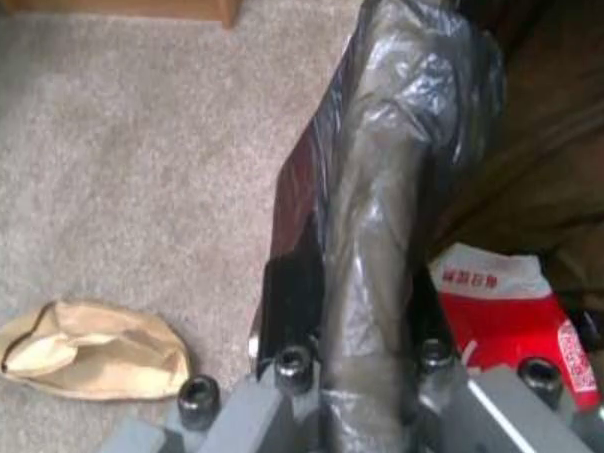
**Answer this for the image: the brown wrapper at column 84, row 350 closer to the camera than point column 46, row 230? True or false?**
true

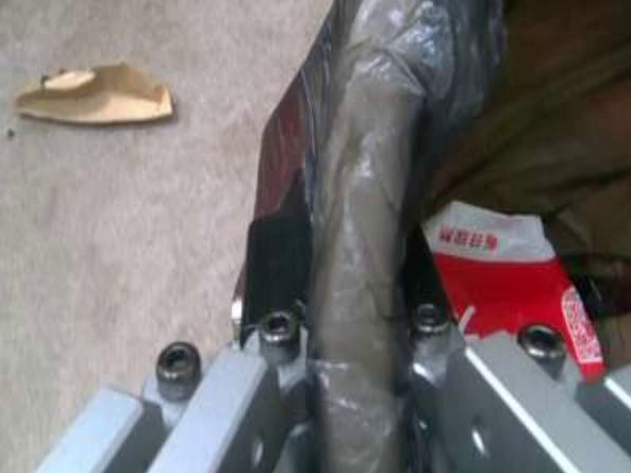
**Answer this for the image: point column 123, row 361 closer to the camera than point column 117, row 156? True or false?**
true

